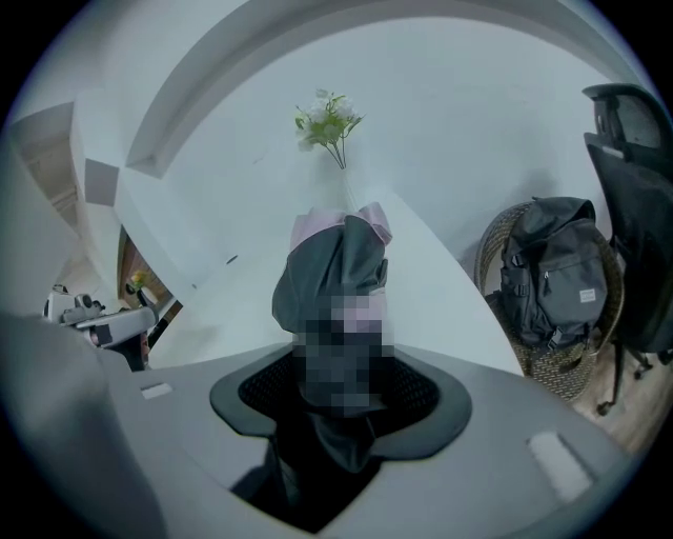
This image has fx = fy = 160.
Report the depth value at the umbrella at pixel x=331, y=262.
106 millimeters

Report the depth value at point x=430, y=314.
130 millimeters

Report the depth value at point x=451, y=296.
133 millimeters

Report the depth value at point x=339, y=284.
101 millimeters

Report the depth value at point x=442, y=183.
435 millimeters

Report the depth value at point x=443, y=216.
497 millimeters

